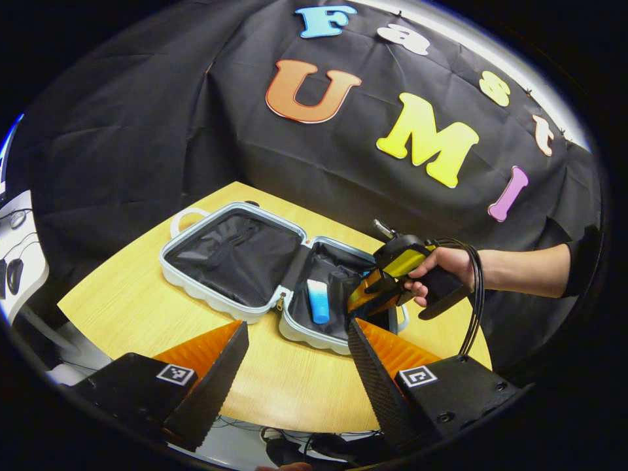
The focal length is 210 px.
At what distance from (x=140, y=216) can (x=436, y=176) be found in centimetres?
112.2

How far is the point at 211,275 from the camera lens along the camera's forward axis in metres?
0.304

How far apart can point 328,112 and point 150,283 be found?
2.353 ft

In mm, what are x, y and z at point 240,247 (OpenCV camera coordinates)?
(-149, 28, 401)

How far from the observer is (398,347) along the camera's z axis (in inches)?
3.85

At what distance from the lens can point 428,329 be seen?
0.450 metres

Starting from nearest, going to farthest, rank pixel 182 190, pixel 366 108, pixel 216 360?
pixel 216 360, pixel 366 108, pixel 182 190

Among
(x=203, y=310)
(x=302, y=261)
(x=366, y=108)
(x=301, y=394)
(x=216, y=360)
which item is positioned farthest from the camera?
(x=366, y=108)

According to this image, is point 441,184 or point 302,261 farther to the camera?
point 441,184

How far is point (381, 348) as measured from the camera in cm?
9.8

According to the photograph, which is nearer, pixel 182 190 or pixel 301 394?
pixel 301 394

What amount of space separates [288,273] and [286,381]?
0.214 m

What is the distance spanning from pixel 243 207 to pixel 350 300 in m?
0.354

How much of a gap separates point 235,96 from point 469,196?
953 millimetres

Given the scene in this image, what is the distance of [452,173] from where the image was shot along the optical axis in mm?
592

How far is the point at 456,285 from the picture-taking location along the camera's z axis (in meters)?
0.232

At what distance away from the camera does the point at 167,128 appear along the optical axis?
0.496 meters

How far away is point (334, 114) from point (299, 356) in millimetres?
745

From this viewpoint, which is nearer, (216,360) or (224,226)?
(216,360)

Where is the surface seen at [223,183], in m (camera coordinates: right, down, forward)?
(-0.358, -0.237, 0.746)

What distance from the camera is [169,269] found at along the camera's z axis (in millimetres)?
258

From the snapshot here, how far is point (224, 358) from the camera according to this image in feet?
0.281

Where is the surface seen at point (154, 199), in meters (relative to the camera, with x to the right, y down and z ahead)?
(-0.610, -0.159, 0.611)
